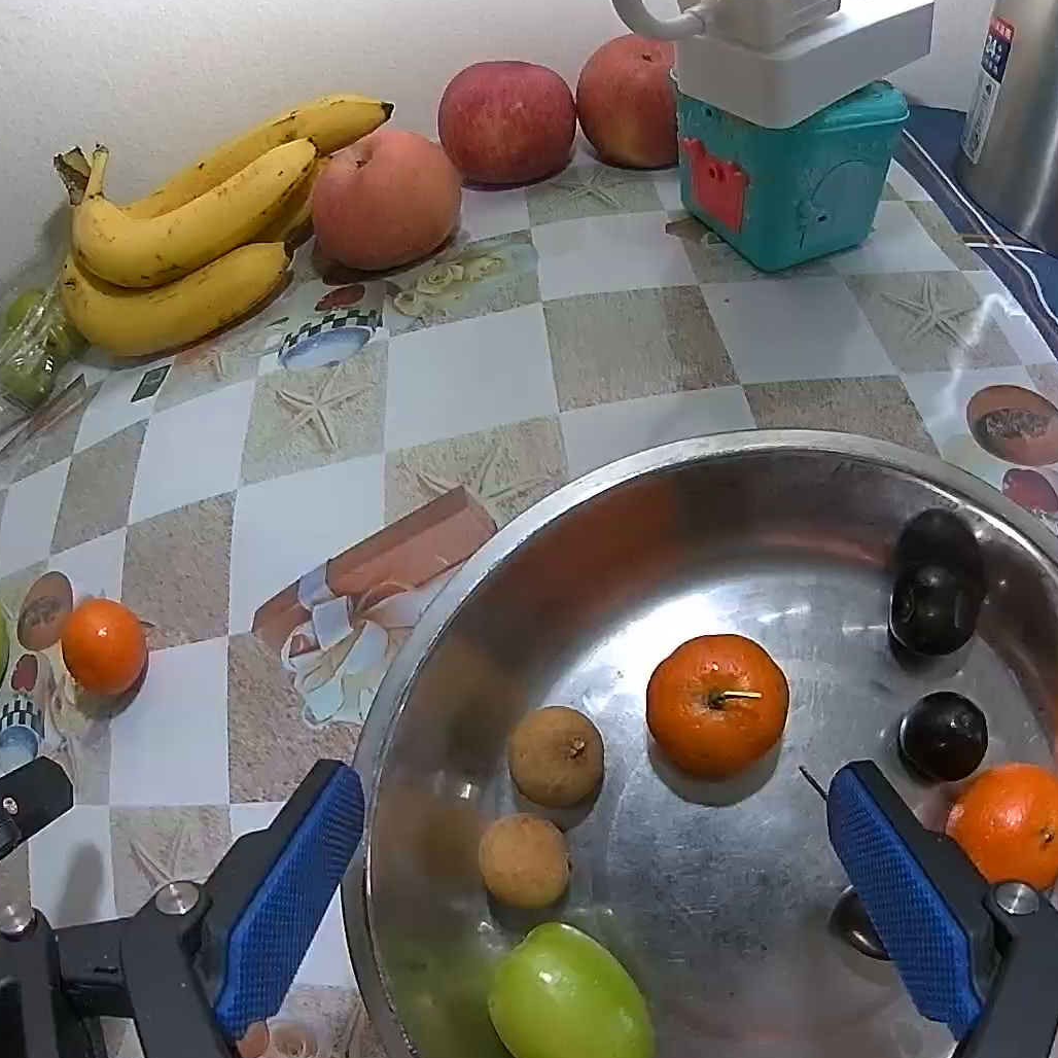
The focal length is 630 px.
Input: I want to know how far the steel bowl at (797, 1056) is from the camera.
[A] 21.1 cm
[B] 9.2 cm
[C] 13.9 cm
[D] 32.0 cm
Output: C
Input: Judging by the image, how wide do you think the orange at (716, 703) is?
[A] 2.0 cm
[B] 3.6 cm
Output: B
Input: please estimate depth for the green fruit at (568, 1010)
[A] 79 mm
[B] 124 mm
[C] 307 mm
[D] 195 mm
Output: B
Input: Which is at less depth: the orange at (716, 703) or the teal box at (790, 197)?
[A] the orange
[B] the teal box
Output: A
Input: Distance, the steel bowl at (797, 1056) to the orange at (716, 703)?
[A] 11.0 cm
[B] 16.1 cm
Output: A
